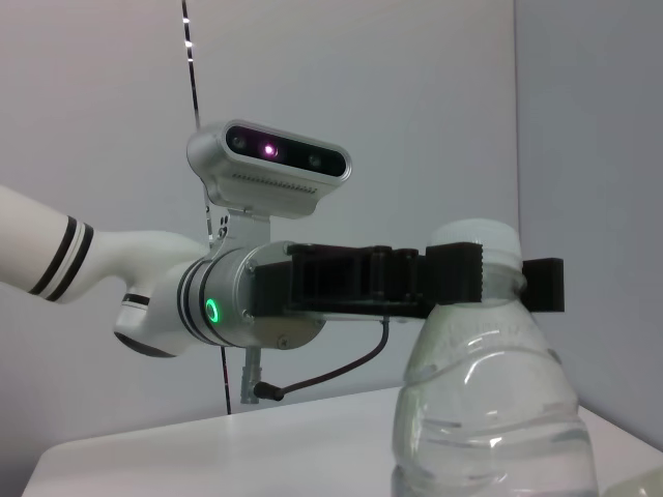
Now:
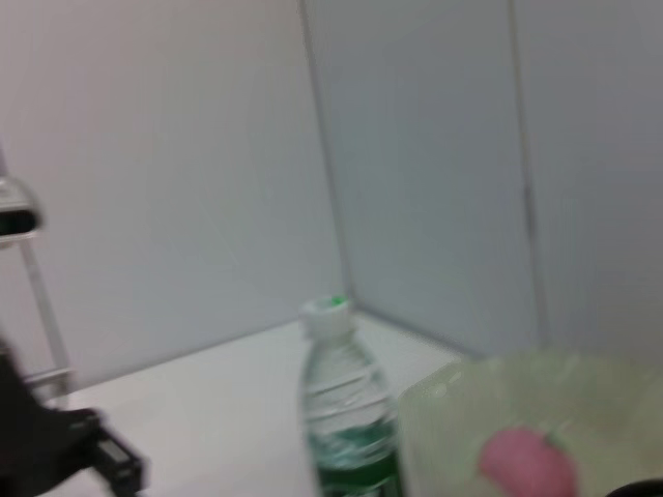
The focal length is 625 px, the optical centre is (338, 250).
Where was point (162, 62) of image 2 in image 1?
[360, 94]
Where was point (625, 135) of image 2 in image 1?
out of view
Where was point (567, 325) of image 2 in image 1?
out of view
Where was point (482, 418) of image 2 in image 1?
out of view
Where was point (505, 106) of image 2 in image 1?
out of view
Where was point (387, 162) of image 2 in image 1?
[595, 211]
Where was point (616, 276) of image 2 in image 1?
out of view
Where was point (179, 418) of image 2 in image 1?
[338, 460]
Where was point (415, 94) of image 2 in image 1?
[642, 138]
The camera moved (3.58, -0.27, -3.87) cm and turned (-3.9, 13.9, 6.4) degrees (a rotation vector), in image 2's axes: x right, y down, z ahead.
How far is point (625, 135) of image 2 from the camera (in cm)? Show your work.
Same point in image 1: out of view, so can't triangulate
Estimated depth ≈ 45.7 cm
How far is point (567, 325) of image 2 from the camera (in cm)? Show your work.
Same point in image 1: out of view, so can't triangulate
Estimated depth ≈ 56.1 cm
